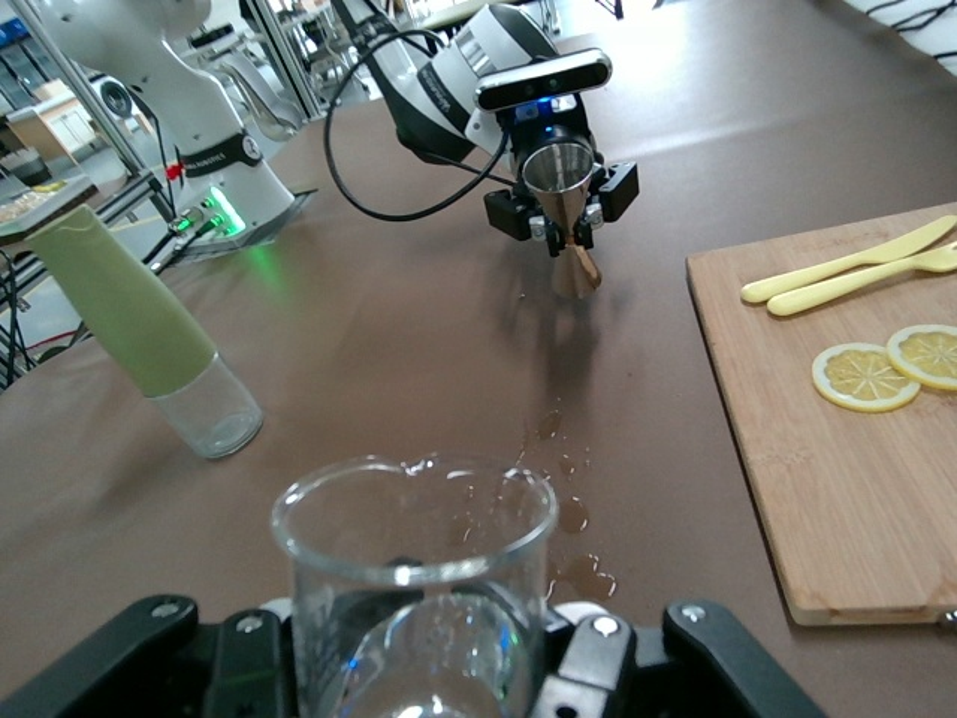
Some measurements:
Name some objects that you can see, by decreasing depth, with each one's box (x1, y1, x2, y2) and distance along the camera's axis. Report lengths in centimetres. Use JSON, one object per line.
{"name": "yellow knife", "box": [740, 215, 957, 304], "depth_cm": 43.1}
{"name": "lemon slice", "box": [812, 343, 921, 413], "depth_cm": 35.9}
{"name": "lemon slice", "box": [887, 325, 957, 390], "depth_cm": 35.1}
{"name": "wooden cutting board", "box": [688, 202, 957, 625], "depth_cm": 29.7}

